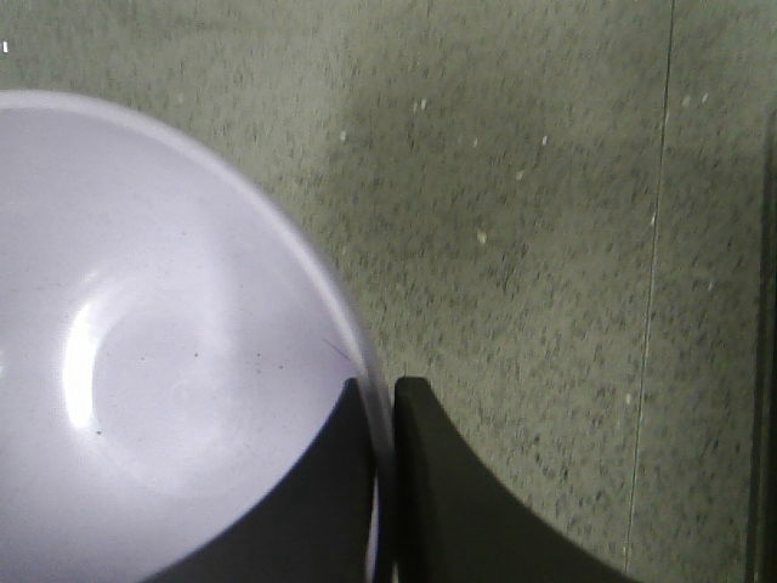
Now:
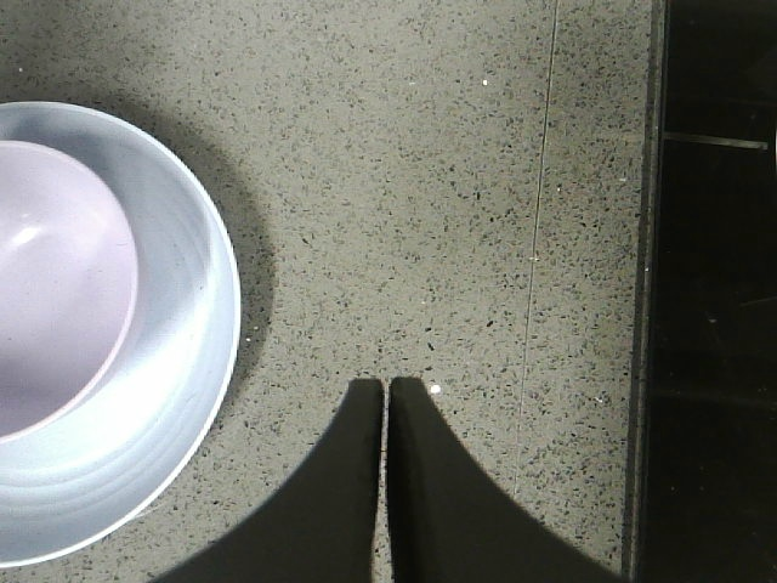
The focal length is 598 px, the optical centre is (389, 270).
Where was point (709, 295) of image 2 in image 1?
out of view
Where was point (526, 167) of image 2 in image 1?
[619, 450]
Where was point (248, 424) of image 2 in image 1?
out of view
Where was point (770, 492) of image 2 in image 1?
out of view
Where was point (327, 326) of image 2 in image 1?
out of view
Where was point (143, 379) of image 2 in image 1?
out of view
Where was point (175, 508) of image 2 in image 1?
out of view
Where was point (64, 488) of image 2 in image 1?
out of view
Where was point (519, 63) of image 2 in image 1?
[610, 328]
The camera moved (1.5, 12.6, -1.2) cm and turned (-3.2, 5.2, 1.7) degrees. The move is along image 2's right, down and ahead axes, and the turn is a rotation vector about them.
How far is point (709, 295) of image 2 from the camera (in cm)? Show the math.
Same point in image 1: out of view, so can't triangulate
Estimated depth ≈ 30.8 cm
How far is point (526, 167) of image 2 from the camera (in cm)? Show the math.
Same point in image 1: (619, 450)
Lens distortion: small
Without the rotation = (619, 450) rotated by (3.2, -5.2, -1.7) degrees = (560, 404)
Disparity in y = 404 − 167 = 237 px
Pixels from centre = 404 − 270 = 134 px
Depth = (focal length × move down − pixels from centre × move ahead) / disparity = (598 × 12.6 − 134 × (-1.2)) / 237 = (7534.8 − (-160.8)) / 237 = 7695.6 / 237 = 32.5 cm
